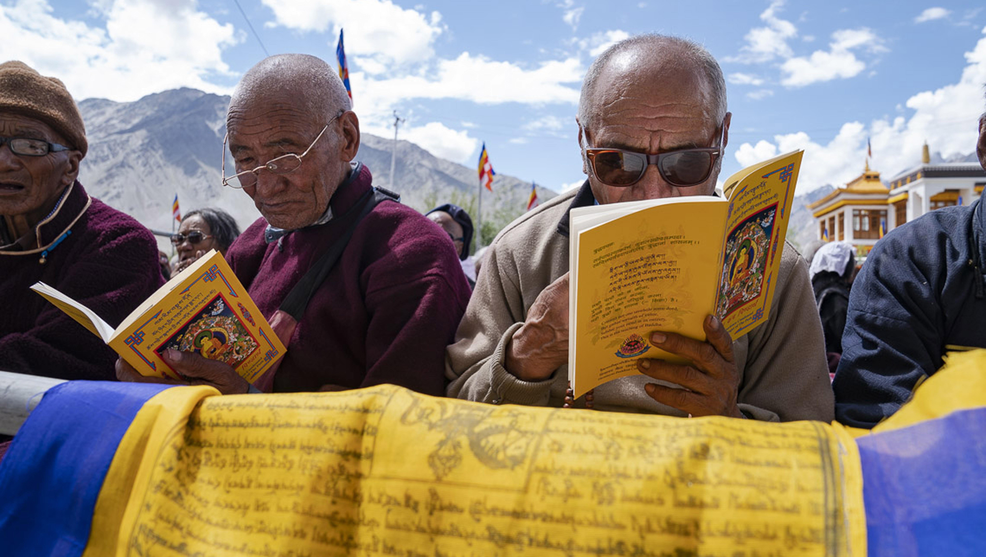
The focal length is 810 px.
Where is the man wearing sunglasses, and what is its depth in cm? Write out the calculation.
Position in the image: (629, 163)
Edges: (629, 38), (644, 411)
Apparent span = √((644 - 629)² + (411 - 38)²) = 373 px
Physical span ≈ 40.5 cm
Distance = focal length × physical span / apparent span = 810 × 40.5 / 373 = 87.9 cm
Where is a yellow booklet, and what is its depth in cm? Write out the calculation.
Position in the image: (186, 322)
Edges: (31, 287), (275, 334)
Apparent span = √((275 - 31)² + (334 - 287)²) = 248 px
Physical span ≈ 24.7 cm
Distance = focal length × physical span / apparent span = 810 × 24.7 / 248 = 80.7 cm
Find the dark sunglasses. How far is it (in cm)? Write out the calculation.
Position in the image: (666, 163)
Edges: (590, 167), (715, 162)
Apparent span = √((715 - 590)² + (167 - 162)²) = 125 px
Physical span ≈ 13.4 cm
Distance = focal length × physical span / apparent span = 810 × 13.4 / 125 = 86.8 cm
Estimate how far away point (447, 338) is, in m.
0.98
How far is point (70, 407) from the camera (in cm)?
57.6
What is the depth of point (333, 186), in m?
1.11
